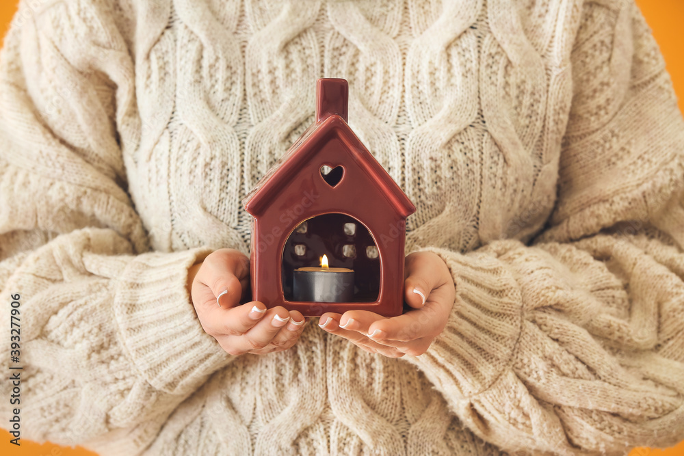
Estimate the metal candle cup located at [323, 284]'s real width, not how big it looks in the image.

3.9 centimeters.

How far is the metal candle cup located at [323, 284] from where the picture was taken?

43.1 centimeters.

